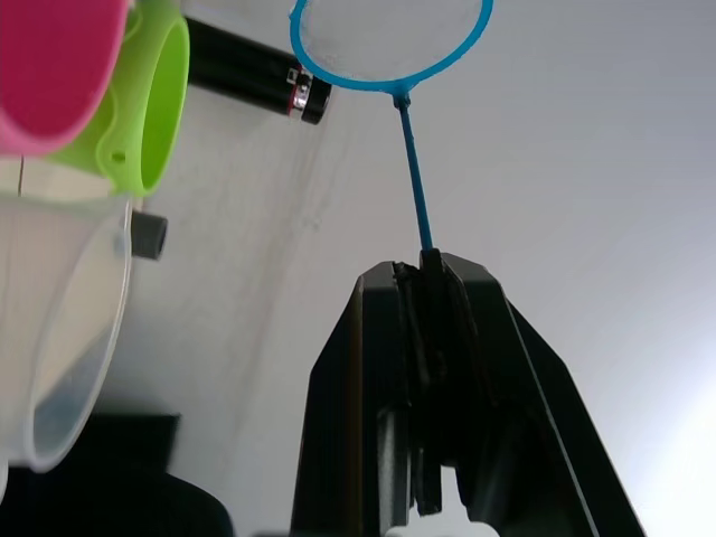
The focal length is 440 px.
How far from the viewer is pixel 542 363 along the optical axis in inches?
2.52

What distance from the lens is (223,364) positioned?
0.813m

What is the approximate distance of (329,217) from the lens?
0.750m

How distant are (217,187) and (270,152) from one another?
0.103 m

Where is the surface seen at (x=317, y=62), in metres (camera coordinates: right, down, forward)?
(-0.016, -0.079, 0.170)

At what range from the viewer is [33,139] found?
14.8 cm

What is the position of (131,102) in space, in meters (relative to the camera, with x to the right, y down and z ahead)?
(-0.125, -0.089, 0.239)

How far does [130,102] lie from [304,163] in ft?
1.599

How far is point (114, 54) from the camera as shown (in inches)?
7.15

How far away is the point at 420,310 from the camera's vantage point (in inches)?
2.98

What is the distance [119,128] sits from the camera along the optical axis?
239 mm

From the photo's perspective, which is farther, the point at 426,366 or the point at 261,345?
the point at 261,345

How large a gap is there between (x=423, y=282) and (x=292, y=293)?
72.2cm

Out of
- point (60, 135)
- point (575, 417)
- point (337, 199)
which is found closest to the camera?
point (575, 417)

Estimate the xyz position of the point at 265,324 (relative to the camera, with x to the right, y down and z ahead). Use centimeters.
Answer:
(-16.9, 11.1, 80.2)

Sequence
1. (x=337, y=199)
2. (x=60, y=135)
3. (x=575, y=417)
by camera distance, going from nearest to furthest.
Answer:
(x=575, y=417) < (x=60, y=135) < (x=337, y=199)

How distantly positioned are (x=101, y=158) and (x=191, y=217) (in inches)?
19.66

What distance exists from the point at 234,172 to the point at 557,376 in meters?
0.705

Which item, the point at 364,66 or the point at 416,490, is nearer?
the point at 416,490

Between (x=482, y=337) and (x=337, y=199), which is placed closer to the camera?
(x=482, y=337)

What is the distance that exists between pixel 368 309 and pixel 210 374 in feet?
2.686

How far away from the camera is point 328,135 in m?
0.705

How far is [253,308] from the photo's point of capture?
789 millimetres
